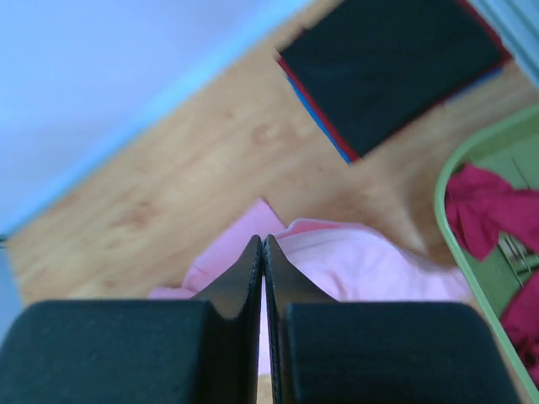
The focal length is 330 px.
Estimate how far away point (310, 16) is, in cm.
54.8
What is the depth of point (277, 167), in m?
0.560
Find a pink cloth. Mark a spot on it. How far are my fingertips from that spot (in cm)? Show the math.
Where the fingertips would meet: at (263, 245), depth ≈ 14.9 cm
Pink cloth: at (485, 206), depth ≈ 40.7 cm
Ahead = object depth - fingertip depth = 40.7 - 14.9 = 25.8 cm
Right of the fingertips ≈ 27.8 cm
Down from the fingertips ≈ -1.3 cm
Distance = √(ahead² + right² + down²) = √(25.8² + 27.8² + (-1.3)²) = 37.9 cm
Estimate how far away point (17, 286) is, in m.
0.809
